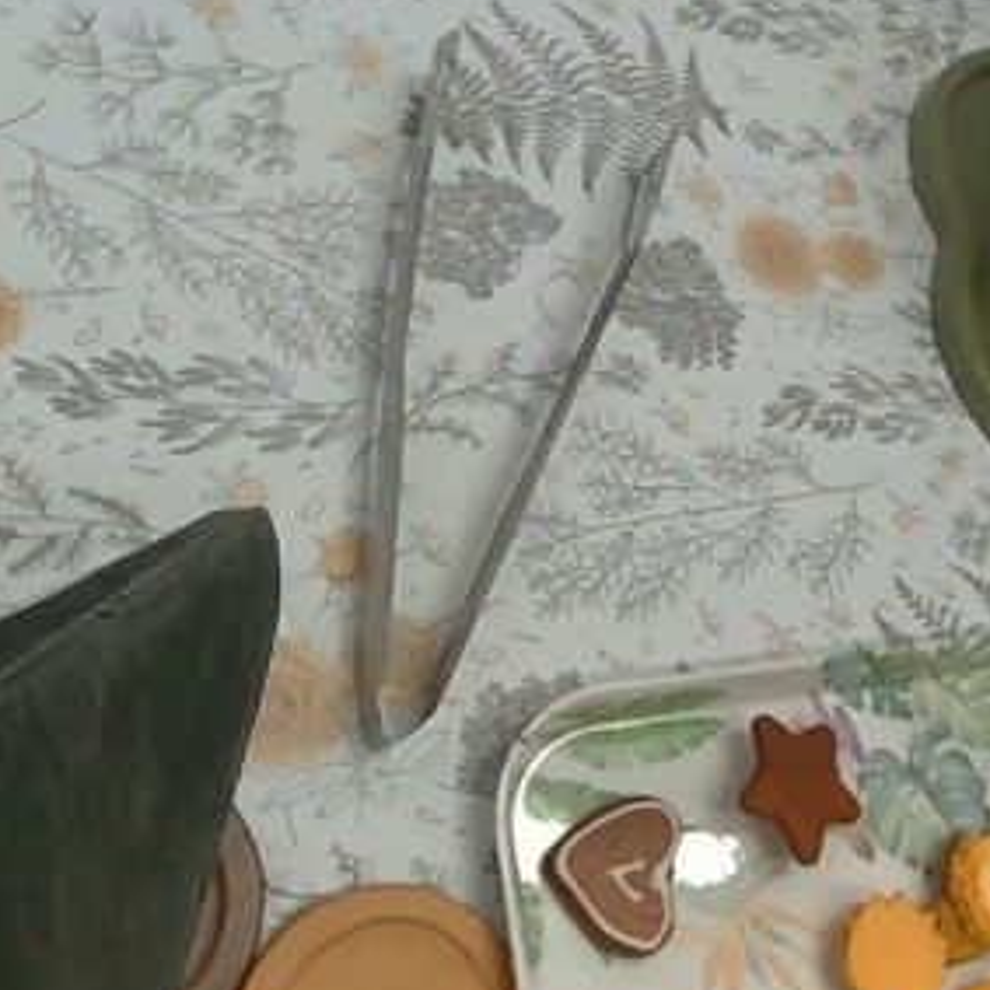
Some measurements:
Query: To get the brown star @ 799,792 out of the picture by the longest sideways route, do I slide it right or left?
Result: left
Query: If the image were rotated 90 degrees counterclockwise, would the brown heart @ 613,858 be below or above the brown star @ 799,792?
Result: below
